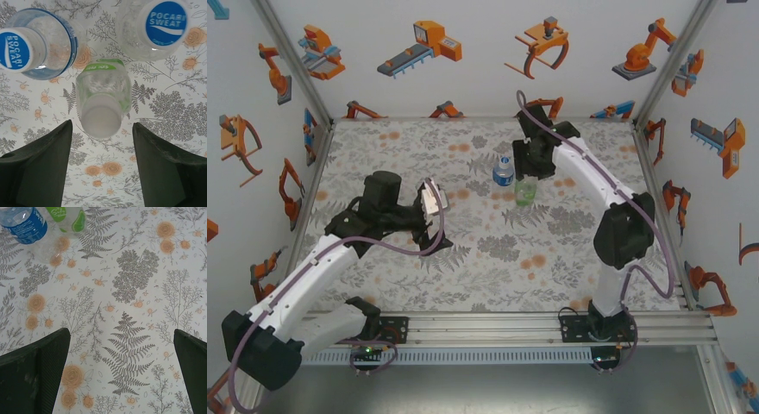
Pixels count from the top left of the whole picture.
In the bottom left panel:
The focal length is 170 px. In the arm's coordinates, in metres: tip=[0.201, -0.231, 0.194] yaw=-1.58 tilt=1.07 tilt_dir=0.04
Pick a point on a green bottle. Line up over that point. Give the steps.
Green bottle: pixel (67, 215)
Where the gripper would land: (131, 338)
Error right in the picture ≈ -0.121 m
Error up in the picture ≈ 0.241 m
Picture right, in the arm's axes = (cos(yaw), sin(yaw)) = (cos(-1.58), sin(-1.58)) = (-0.009, -1.000)
Picture up, in the arm's axes = (-sin(yaw), cos(yaw)) = (1.000, -0.009)
Move = error right · picture right + error up · picture up = -0.121 · (-0.009, -1.000) + 0.241 · (1.000, -0.009) = (0.242, 0.119) m
New position = tip + move = (0.201, -0.231) + (0.242, 0.119) = (0.443, -0.112) m
Distance to move = √(0.242² + 0.119²) = 0.270 m
Already lined up (within 0.02 m)? 0.270 ≥ 0.02, so no
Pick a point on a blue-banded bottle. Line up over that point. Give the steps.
Blue-banded bottle: pixel (24, 224)
Where the gripper would land: (131, 338)
Error right in the picture ≈ -0.167 m
Error up in the picture ≈ 0.180 m
Picture right, in the arm's axes = (cos(yaw), sin(yaw)) = (cos(-1.58), sin(-1.58)) = (-0.009, -1.000)
Picture up, in the arm's axes = (-sin(yaw), cos(yaw)) = (1.000, -0.009)
Move = error right · picture right + error up · picture up = -0.167 · (-0.009, -1.000) + 0.180 · (1.000, -0.009) = (0.182, 0.165) m
New position = tip + move = (0.201, -0.231) + (0.182, 0.165) = (0.383, -0.066) m
Distance to move = √(0.182² + 0.165²) = 0.246 m
Already lined up (within 0.02 m)? 0.246 ≥ 0.02, so no
